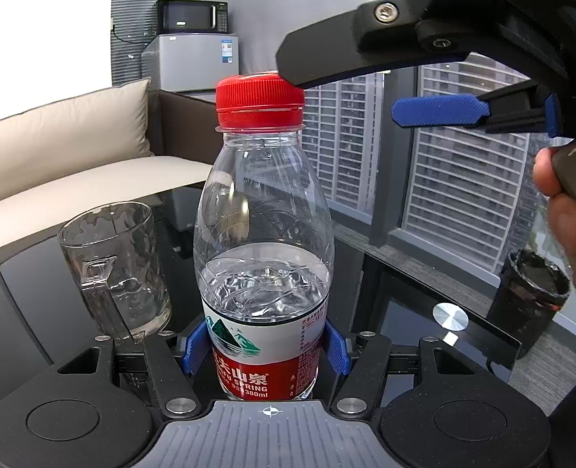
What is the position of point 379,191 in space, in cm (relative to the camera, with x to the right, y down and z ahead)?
(40.4, -18.9, 123.0)

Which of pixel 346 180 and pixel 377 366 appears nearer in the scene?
pixel 377 366

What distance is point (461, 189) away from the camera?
3.393ft

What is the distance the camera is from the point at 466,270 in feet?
3.47

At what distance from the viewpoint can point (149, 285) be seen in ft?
0.62

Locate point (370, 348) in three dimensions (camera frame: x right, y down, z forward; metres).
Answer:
(0.029, 0.038, 0.090)

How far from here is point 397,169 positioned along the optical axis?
3.827ft

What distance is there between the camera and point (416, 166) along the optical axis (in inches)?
46.11

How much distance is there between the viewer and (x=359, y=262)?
32.8 cm

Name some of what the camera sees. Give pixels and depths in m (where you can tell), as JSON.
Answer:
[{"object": "clear water bottle", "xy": [264, 252]}, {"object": "red cap", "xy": [260, 101], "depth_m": 0.079}, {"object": "empty glass mug", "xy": [115, 268]}, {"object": "dark cup", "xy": [534, 291]}, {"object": "black glass table", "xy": [417, 303]}]

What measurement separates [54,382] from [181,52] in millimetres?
1672

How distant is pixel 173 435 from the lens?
0.05 m

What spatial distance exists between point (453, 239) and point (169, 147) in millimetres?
1385

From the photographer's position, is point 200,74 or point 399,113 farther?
point 200,74

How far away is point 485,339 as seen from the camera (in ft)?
0.68

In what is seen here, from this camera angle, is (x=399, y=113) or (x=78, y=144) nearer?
(x=399, y=113)

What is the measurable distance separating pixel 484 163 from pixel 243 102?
46.58 inches

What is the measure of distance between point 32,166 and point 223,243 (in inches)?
50.59
